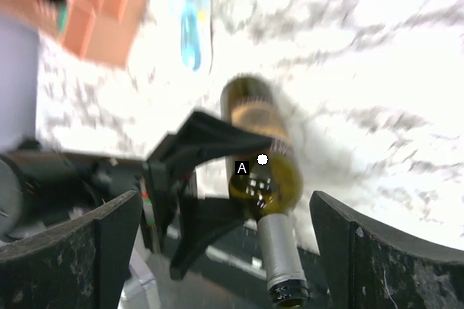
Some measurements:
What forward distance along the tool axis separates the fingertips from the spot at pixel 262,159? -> 8.9 cm.
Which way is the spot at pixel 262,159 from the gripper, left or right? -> Right.
